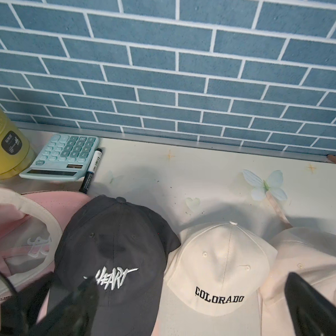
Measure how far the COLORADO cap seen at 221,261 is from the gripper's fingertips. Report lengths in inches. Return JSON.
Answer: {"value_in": 8.9}
